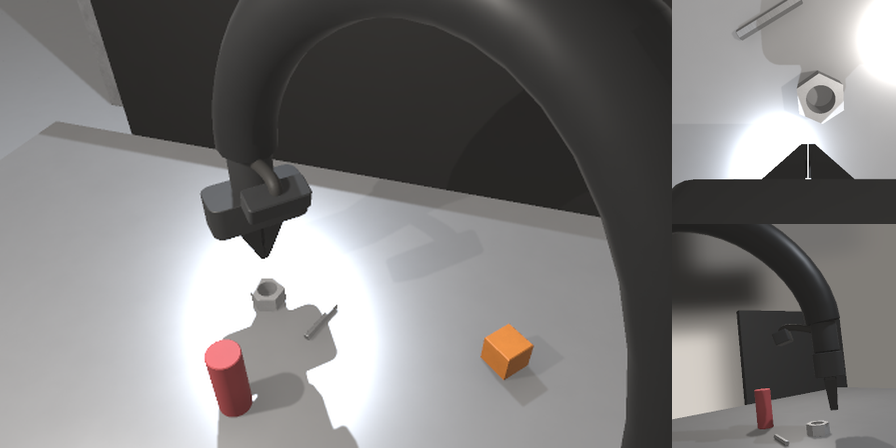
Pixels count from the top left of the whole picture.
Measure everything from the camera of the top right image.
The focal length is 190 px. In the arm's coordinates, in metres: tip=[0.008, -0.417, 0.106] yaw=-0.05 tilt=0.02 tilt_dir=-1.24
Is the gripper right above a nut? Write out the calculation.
Nut: pixel (825, 109)
Going straight down, the gripper lands at: (807, 127)
Error right in the image ≈ 0.016 m
Error up in the image ≈ 0.024 m
Image right, in the arm's axes = (cos(yaw), sin(yaw)) = (cos(-0.05), sin(-0.05)) = (0.999, -0.050)
Image up, in the arm's axes = (-sin(yaw), cos(yaw)) = (0.050, 0.999)
Move = error right × image right + error up × image up = 0.016 × (0.999, -0.050) + 0.024 × (0.050, 0.999) = (0.017, 0.023) m
Goal = tip + move = (0.008, -0.417) + (0.017, 0.023) = (0.025, -0.394) m
Length of the move = √(0.017² + 0.023²) = 0.029 m
Lined up (within 0.02 m)? 0.029 ≥ 0.02, so no
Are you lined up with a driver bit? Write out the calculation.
Driver bit: pixel (769, 16)
Going straight down, the gripper lands at: (807, 127)
Error right in the image ≈ -0.031 m
Error up in the image ≈ 0.102 m
Image right, in the arm's axes = (cos(yaw), sin(yaw)) = (cos(-0.05), sin(-0.05)) = (0.999, -0.050)
Image up, in the arm's axes = (-sin(yaw), cos(yaw)) = (0.050, 0.999)
Move = error right × image right + error up × image up = -0.031 × (0.999, -0.050) + 0.102 × (0.050, 0.999) = (-0.026, 0.103) m
Goal = tip + move = (0.008, -0.417) + (-0.026, 0.103) = (-0.018, -0.314) m
Length of the move = √((-0.026)² + 0.103²) = 0.106 m
Lined up (within 0.02 m)? 0.106 ≥ 0.02, so no
